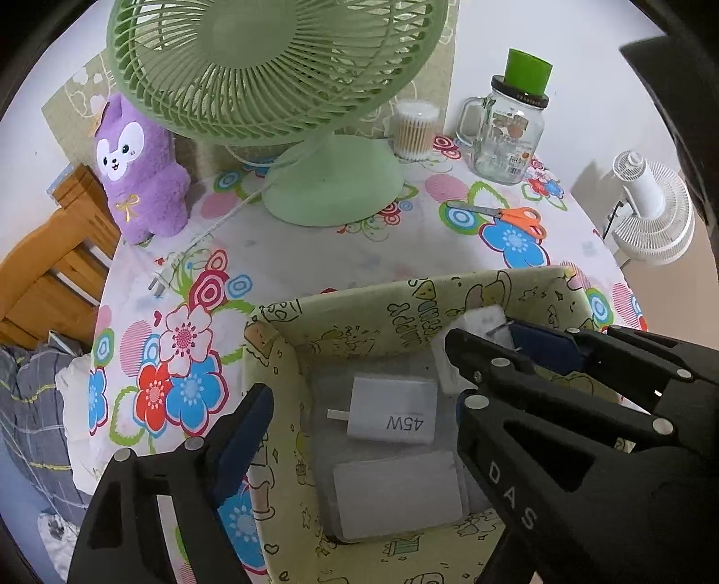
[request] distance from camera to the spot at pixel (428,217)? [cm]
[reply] I'd estimate 28.2 cm.
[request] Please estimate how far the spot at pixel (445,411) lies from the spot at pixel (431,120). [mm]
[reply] Around 325 mm.
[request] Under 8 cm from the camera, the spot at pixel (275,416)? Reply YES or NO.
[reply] NO
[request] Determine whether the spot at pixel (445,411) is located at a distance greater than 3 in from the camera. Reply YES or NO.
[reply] YES
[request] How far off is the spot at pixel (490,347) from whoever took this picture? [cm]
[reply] Roughly 10.1 cm from the viewpoint.
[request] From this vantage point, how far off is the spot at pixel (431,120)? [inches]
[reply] Close to 10.8 in.
